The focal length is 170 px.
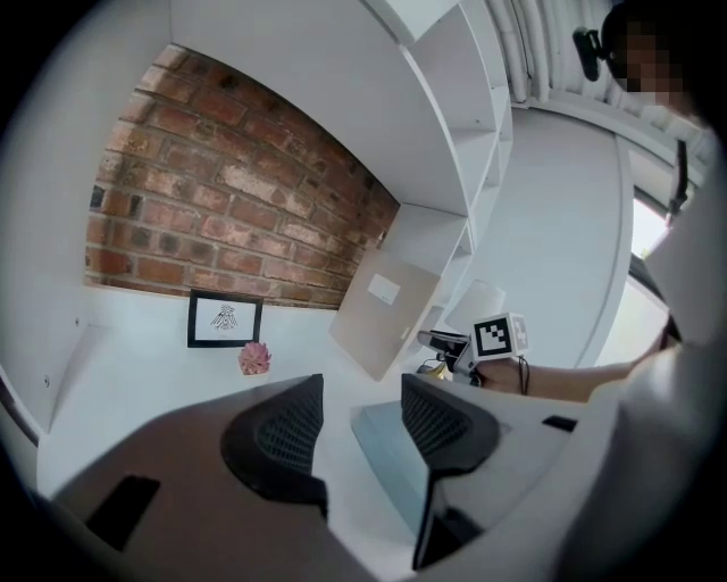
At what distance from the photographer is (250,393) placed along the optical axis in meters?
0.06

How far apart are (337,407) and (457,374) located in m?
0.24

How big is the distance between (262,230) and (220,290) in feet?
0.59

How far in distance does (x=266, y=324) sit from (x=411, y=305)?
368mm

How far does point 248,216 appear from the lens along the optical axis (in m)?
0.33

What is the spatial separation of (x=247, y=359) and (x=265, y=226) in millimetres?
300

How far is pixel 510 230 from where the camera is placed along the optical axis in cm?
78.1

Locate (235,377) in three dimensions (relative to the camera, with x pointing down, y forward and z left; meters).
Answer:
(0.160, 0.253, 0.233)

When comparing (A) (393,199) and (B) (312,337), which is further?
(A) (393,199)

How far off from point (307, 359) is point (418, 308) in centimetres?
30.2

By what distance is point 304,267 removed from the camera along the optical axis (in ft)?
1.63

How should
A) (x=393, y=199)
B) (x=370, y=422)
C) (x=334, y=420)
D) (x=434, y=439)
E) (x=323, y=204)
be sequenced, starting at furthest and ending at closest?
(x=393, y=199) > (x=323, y=204) > (x=334, y=420) > (x=370, y=422) > (x=434, y=439)

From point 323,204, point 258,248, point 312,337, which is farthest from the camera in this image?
point 312,337

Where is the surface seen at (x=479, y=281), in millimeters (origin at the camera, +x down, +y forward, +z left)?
(-31, 473, -364)

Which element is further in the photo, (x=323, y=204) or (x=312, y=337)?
(x=312, y=337)

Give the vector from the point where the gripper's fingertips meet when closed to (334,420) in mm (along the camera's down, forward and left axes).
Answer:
(187, 164, 61)

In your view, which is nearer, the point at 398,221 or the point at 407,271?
the point at 407,271

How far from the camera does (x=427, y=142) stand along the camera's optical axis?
0.23 m

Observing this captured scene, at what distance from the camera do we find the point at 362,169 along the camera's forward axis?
467 millimetres

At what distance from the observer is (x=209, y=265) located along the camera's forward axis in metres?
0.31

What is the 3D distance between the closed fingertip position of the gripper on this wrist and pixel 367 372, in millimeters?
393

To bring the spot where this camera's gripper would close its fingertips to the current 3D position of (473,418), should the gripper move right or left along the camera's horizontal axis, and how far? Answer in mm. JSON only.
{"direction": "right", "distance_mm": 28}

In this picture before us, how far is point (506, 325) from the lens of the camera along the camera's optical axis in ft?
0.67

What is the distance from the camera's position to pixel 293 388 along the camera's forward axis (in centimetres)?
7.5

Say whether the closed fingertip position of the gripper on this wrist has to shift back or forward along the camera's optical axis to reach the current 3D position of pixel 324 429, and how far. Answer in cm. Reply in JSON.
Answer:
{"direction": "forward", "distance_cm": 13.8}

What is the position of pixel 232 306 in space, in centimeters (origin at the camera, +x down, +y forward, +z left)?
(3.2, 30.8, 27.3)

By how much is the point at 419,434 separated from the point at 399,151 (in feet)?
1.36
